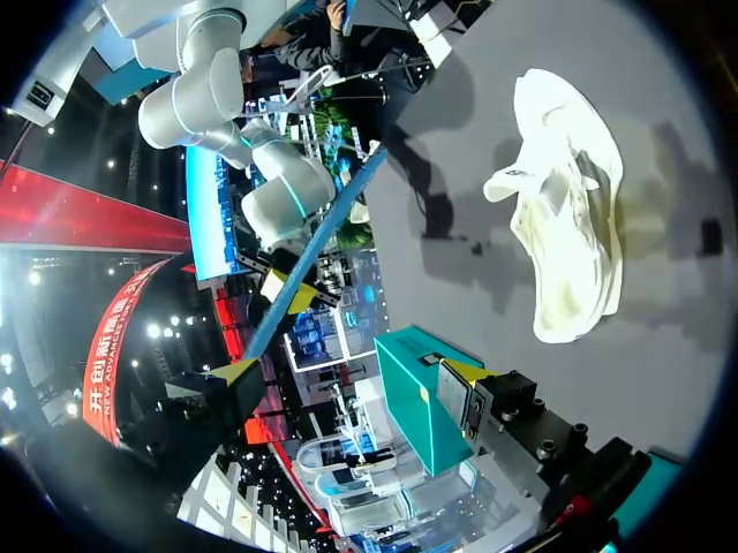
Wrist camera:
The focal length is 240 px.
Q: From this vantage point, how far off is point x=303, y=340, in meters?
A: 5.805m
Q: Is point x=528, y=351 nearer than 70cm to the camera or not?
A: yes
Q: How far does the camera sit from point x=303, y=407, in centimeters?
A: 548.1cm
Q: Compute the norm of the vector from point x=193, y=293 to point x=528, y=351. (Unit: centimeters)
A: 697.7cm
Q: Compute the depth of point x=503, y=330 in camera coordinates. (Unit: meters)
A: 0.376m
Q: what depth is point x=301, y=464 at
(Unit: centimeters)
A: 474.9cm
